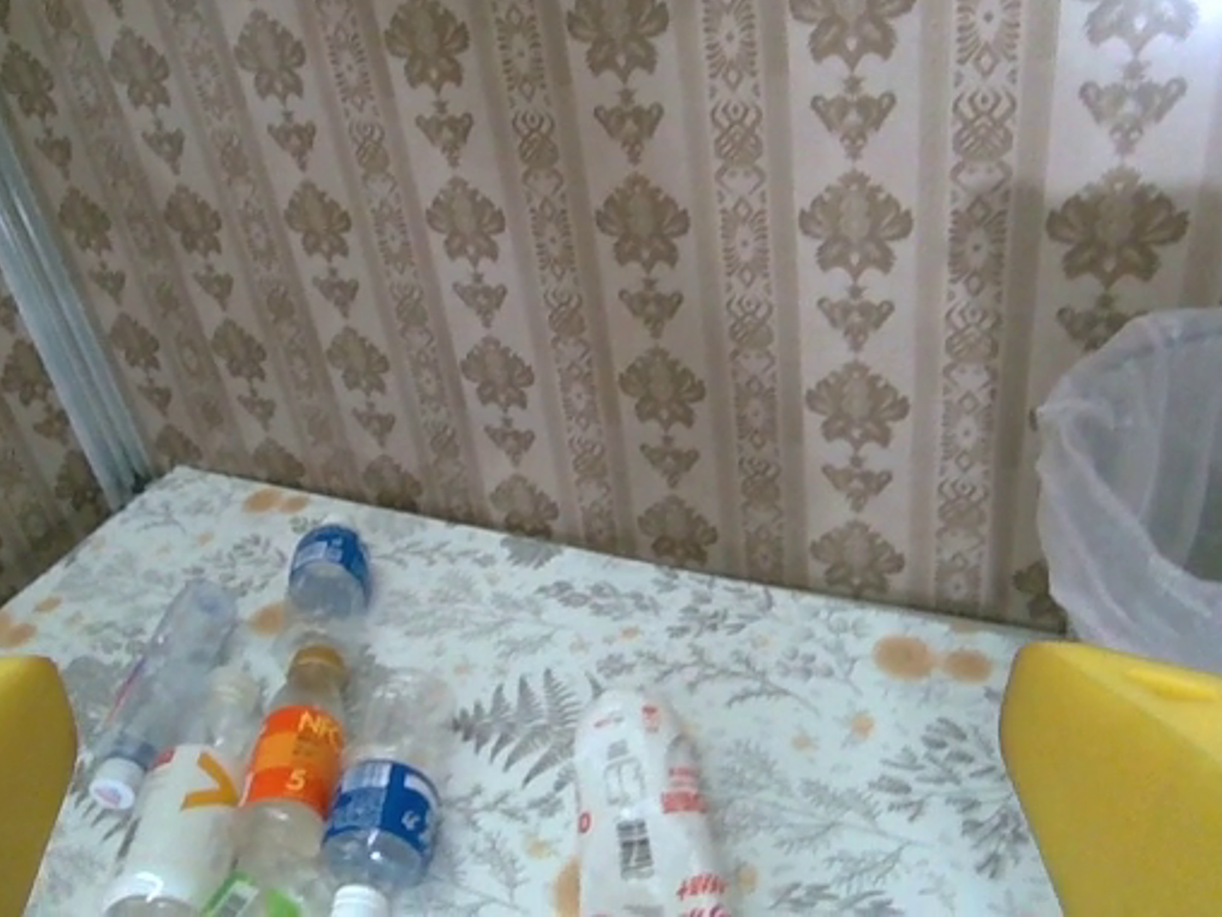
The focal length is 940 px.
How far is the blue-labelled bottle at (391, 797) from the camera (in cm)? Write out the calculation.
Actual size ≈ 6.1 cm
Edge pixels: (339, 786), (438, 807)
Size in the image = √((438 - 339)² + (807 - 786)²) = 101 px
Distance = focal length × actual size / size in the image = 940 × 6.1 / 101 = 56.8 cm
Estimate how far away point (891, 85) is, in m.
0.539
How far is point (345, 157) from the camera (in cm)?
73.3
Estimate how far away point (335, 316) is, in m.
0.823
